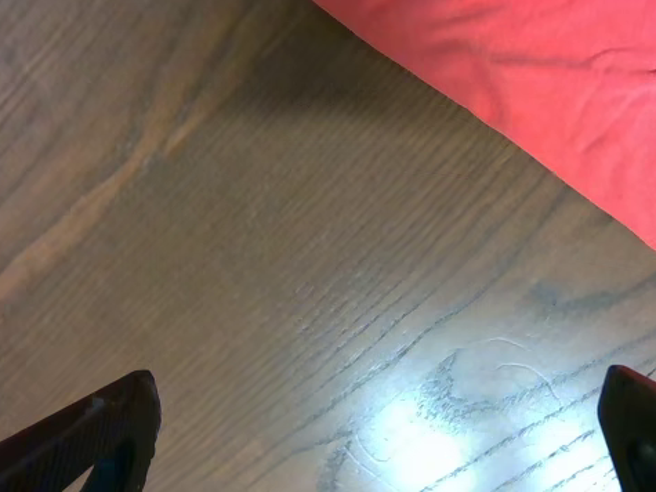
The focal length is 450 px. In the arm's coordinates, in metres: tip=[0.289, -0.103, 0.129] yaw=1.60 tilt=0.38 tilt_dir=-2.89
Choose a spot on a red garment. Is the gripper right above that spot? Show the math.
Red garment: pixel (651, 90)
Going straight down, the gripper lands at: (400, 293)
Error right in the picture: about 0.118 m
Error up in the picture: about 0.101 m
Picture right, in the arm's axes = (cos(yaw), sin(yaw)) = (cos(1.60), sin(1.60)) = (-0.029, 1.000)
Picture up, in the arm's axes = (-sin(yaw), cos(yaw)) = (-1.000, -0.029)
Move = error right * picture right + error up * picture up = 0.118 * (-0.029, 1.000) + 0.101 * (-1.000, -0.029) = (-0.104, 0.115) m
Target = tip + move = (0.289, -0.103) + (-0.104, 0.115) = (0.185, 0.012) m
Distance to move = sqrt((-0.104)^2 + 0.115^2) = 0.155 m
Lined up (within 0.02 m)? 0.155 >= 0.02, so no
